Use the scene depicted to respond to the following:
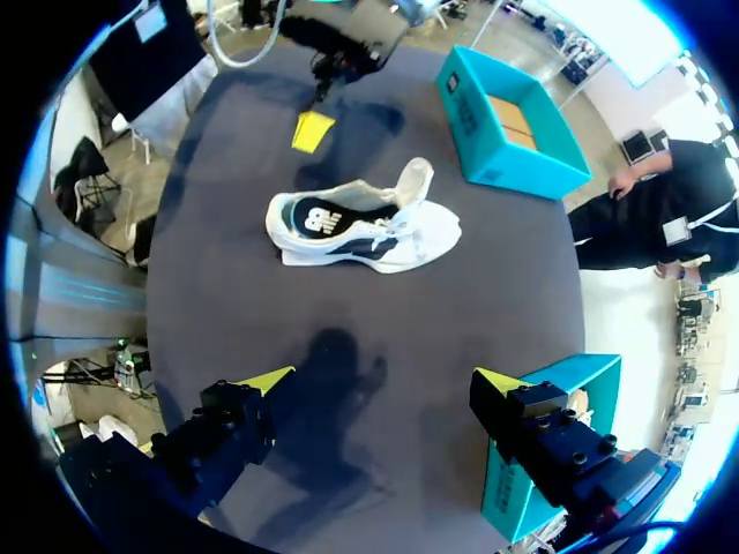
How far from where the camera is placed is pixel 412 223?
33.2 centimetres

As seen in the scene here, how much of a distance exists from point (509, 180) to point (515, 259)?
0.166 m

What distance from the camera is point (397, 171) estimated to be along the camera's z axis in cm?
41.9

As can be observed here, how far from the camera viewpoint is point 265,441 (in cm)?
6.6

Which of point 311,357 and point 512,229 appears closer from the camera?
point 311,357

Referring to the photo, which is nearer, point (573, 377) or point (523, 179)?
point (573, 377)

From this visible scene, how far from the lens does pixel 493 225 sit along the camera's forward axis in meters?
0.445

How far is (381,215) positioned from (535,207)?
405 mm

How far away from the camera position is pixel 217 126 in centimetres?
36.1

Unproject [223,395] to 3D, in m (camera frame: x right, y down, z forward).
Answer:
(-0.053, 0.036, 0.060)

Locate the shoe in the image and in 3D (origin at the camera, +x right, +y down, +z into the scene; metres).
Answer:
[364, 225], at (-0.025, -0.068, 0.278)

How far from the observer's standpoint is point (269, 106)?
1.283 ft

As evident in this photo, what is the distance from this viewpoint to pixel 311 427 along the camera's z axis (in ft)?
1.074

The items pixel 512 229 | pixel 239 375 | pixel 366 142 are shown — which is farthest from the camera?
pixel 512 229

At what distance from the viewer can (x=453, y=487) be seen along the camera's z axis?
1.152 feet

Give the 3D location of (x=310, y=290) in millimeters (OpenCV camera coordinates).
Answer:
(-116, 10, 360)

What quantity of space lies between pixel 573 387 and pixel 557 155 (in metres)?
0.563

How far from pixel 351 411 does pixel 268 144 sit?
50.6cm
